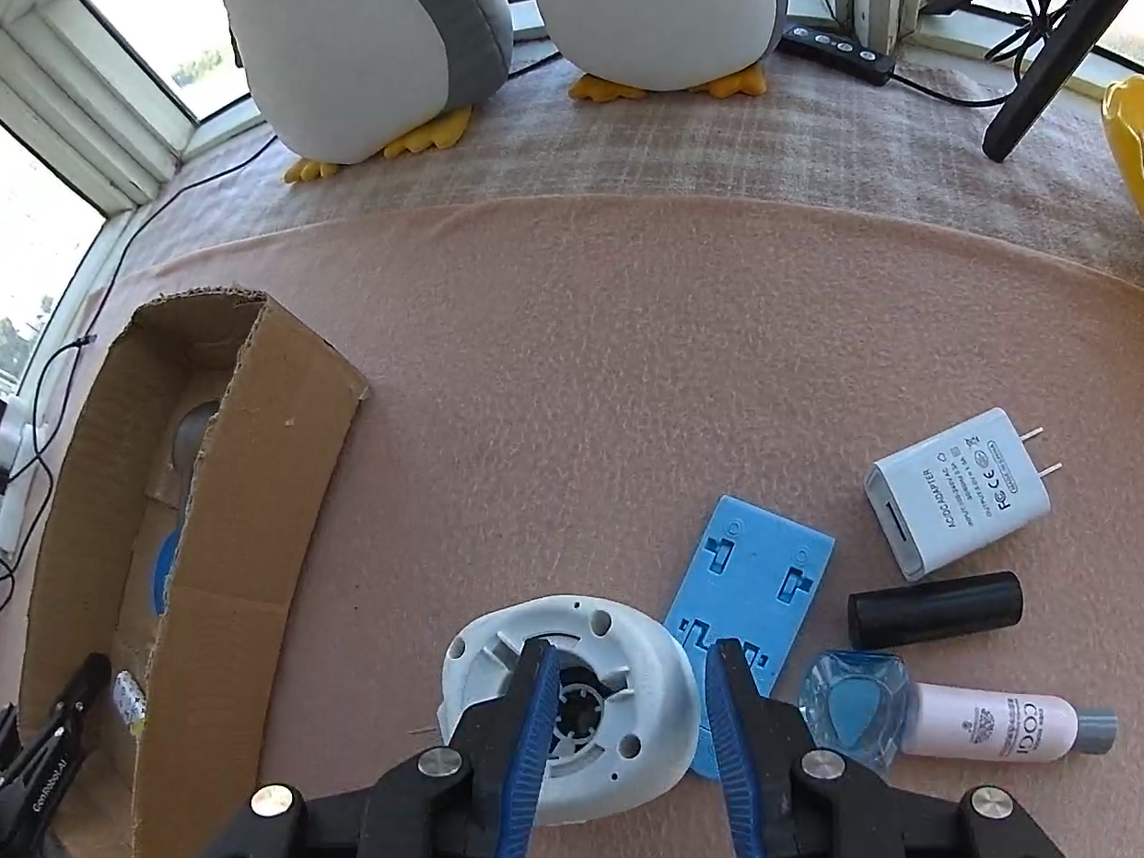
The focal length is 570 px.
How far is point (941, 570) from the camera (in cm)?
15.1
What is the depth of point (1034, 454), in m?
0.154
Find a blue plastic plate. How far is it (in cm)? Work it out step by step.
Pixel: (757, 579)
Opposite edges: (666, 613), (784, 665)
Apparent size = sqrt((784 - 666)**2 + (665 - 613)**2) = 129 px
Actual size ~ 3.7 cm
Depth = focal length * actual size / apparent size = 570 * 3.7 / 129 = 16.3 cm
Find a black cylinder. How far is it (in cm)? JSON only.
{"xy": [937, 608], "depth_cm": 13.7}
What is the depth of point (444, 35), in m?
0.209
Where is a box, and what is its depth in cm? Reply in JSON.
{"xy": [260, 514], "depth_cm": 16.8}
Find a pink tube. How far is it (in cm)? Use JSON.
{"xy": [997, 726], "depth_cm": 11.9}
